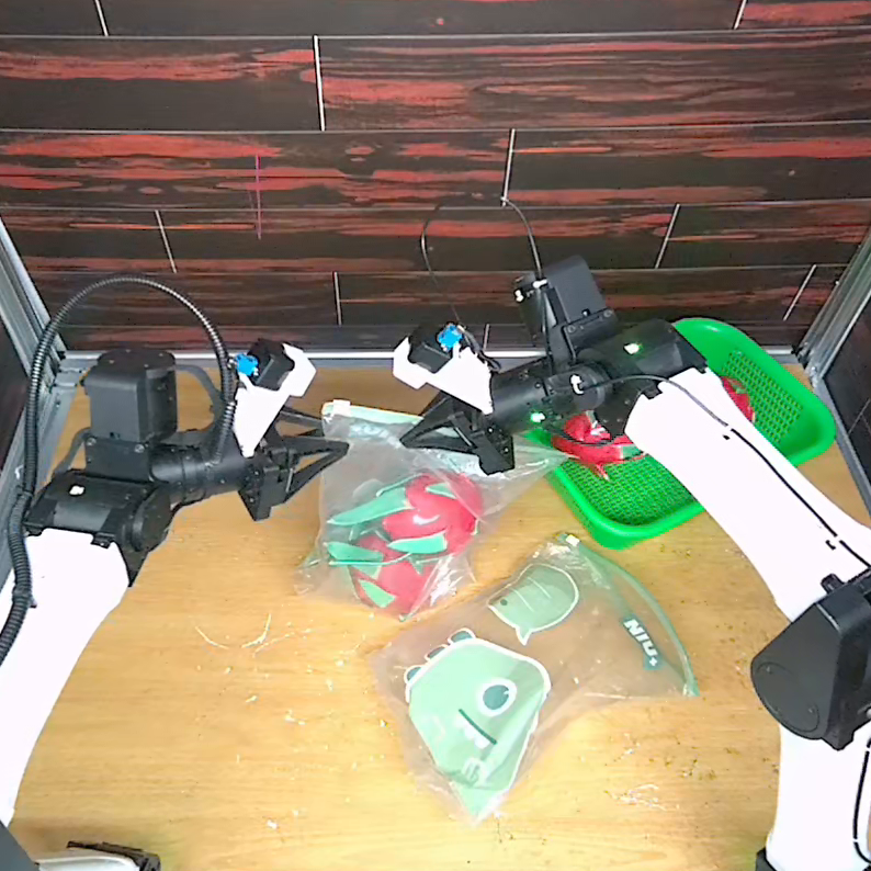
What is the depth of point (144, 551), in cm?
57.2
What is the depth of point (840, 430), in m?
1.200
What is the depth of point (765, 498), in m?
0.527
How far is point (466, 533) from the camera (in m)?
0.860
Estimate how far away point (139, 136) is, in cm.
96.0
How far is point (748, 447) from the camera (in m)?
0.549
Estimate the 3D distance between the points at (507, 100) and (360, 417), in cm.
44.4
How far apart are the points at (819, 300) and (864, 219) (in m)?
0.149
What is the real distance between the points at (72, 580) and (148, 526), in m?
0.075
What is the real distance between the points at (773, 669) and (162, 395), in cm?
47.2
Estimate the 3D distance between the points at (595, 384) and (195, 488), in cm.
32.3
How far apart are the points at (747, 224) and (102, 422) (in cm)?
88.3
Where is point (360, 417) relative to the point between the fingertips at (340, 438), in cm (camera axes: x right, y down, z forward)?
1.8, -1.9, -0.2
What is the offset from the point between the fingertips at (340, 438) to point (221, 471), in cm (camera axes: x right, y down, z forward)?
-9.2, 2.7, -8.2
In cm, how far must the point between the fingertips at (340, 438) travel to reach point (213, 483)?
13.4
